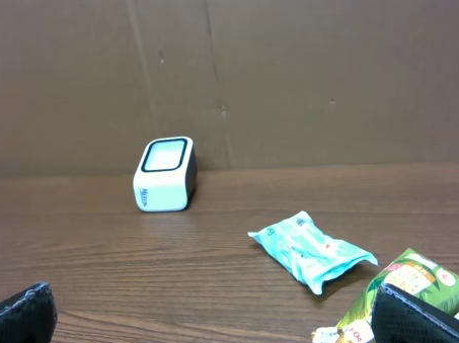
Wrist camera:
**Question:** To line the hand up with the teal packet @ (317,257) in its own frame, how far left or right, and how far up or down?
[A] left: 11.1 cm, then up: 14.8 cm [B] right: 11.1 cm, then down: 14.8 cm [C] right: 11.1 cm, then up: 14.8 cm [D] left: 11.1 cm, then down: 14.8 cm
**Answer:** [B]

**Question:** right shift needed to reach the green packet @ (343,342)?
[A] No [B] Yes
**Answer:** [B]

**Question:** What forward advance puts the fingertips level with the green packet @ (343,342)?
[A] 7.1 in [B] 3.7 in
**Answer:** [B]

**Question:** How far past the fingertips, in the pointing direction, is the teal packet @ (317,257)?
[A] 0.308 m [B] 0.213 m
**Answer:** [B]

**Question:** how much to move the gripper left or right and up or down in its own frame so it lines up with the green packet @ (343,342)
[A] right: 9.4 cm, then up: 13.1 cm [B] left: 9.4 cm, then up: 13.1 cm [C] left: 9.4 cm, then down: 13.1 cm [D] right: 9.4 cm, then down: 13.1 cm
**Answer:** [D]

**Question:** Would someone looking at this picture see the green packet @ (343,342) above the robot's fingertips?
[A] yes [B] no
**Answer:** [B]

